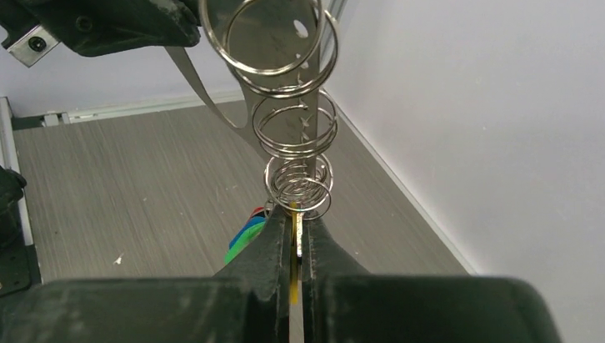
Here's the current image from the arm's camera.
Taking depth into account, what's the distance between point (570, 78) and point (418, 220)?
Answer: My estimate is 39.0 cm.
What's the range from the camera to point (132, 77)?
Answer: It's roughly 78.3 cm from the lens.
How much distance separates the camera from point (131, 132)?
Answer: Close to 73.3 cm.
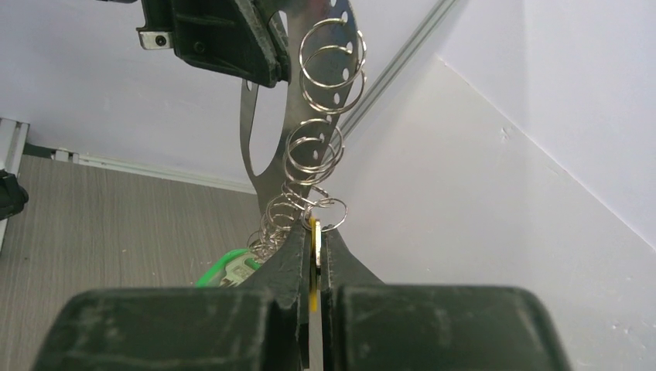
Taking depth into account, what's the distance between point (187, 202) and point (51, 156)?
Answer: My estimate is 28.8 cm.
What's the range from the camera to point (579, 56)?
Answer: It's roughly 63.1 cm from the lens.
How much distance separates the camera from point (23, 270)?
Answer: Close to 50.9 cm.
